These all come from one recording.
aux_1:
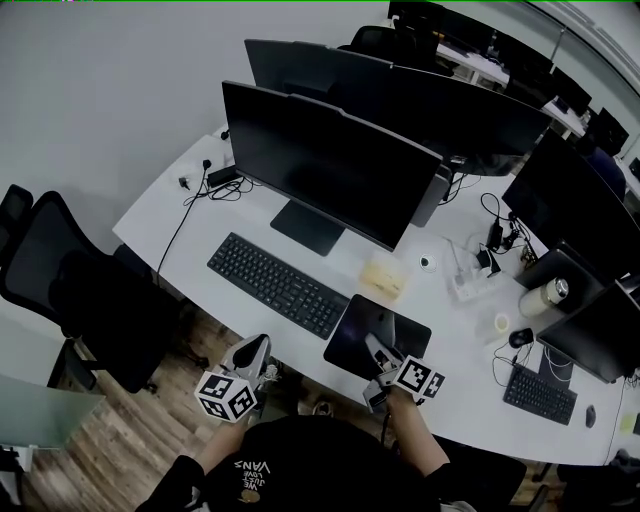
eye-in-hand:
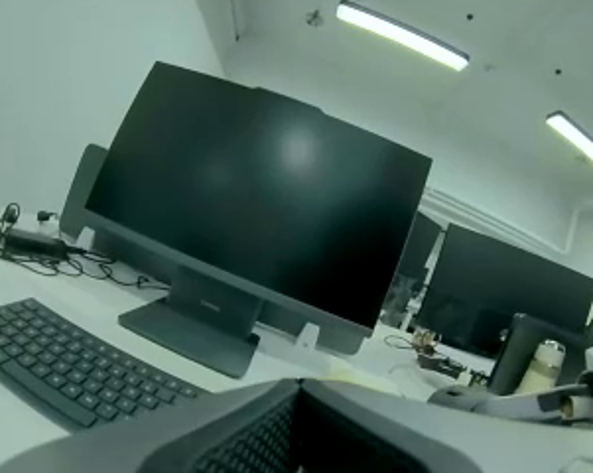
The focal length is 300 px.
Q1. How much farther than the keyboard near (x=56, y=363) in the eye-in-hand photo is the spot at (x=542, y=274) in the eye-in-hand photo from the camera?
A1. That's about 60.5 centimeters.

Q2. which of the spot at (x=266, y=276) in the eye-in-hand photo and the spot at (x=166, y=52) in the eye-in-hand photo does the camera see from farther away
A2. I think the spot at (x=166, y=52) in the eye-in-hand photo.

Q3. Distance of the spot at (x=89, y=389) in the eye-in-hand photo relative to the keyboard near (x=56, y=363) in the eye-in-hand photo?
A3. They're about 4.7 centimeters apart.

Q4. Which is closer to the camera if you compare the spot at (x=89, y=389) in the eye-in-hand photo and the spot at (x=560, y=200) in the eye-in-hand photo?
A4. The spot at (x=89, y=389) in the eye-in-hand photo is nearer.

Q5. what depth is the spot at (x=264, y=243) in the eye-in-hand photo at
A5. Its depth is about 45.3 centimeters.

